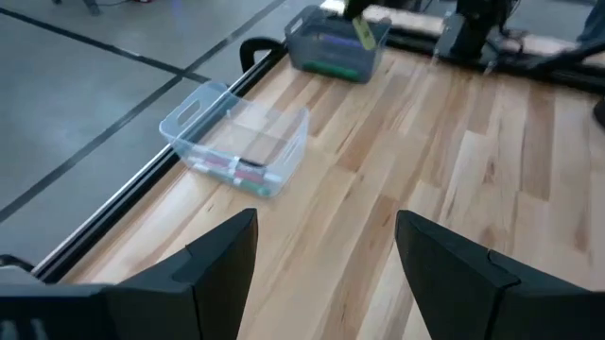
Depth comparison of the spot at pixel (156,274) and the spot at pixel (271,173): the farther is the spot at pixel (271,173).
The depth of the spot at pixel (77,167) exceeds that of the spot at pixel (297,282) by one thousand three hundred nine millimetres.
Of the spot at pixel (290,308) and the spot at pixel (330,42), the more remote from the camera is the spot at pixel (330,42).
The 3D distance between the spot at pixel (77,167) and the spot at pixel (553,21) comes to three thousand two hundred forty millimetres.
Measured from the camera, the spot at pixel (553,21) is two thousand one hundred fifty-three millimetres away.
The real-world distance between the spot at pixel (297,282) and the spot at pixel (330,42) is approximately four hundred fifty-seven millimetres.
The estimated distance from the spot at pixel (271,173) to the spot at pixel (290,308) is one hundred ninety-six millimetres.
